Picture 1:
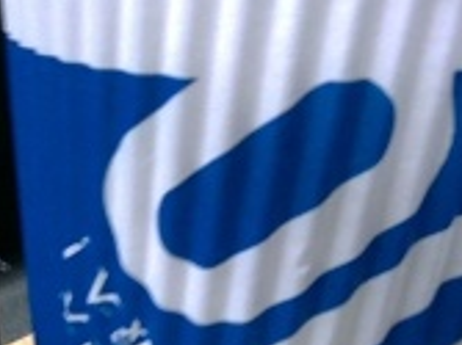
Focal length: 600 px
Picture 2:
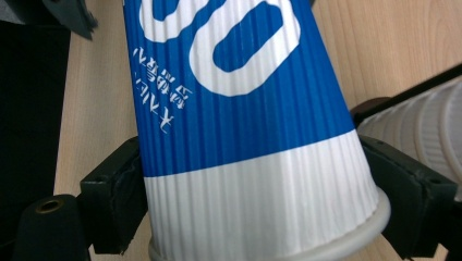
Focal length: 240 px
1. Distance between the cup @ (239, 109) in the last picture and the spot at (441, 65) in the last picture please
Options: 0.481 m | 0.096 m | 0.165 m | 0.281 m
0.281 m
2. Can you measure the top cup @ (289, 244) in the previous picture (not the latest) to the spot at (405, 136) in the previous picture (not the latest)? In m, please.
0.013 m
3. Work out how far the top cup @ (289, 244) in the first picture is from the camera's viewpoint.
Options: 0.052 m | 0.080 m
0.052 m
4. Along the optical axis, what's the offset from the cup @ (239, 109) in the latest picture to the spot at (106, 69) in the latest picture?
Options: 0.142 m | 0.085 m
0.142 m
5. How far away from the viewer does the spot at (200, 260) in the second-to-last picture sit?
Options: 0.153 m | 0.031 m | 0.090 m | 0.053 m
0.053 m
